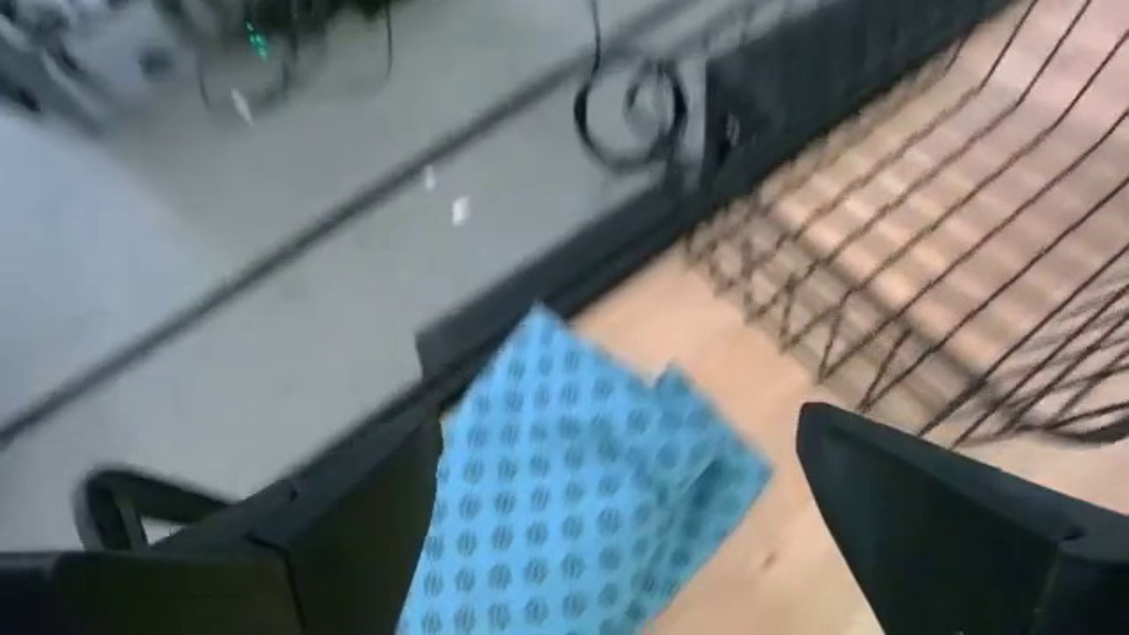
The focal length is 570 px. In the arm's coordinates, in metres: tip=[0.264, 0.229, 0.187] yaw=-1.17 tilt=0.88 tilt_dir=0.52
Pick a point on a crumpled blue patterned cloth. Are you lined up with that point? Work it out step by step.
Crumpled blue patterned cloth: pixel (565, 477)
Going straight down, the gripper lands at: (643, 542)
Gap right in the image ≈ -0.032 m
Gap up in the image ≈ 0.025 m
Image right, in the arm's axes = (cos(yaw), sin(yaw)) = (cos(-1.17), sin(-1.17)) = (0.390, -0.921)
Image up, in the arm's axes = (-sin(yaw), cos(yaw)) = (0.921, 0.390)
Move = gap right × image right + gap up × image up = -0.032 × (0.390, -0.921) + 0.025 × (0.921, 0.390) = (0.011, 0.039) m
Target = tip + move = (0.264, 0.229) + (0.011, 0.039) = (0.275, 0.268) m
Distance to move = √(0.011² + 0.039²) = 0.041 m
Lined up (within 0.02 m)? 0.041 ≥ 0.02, so no
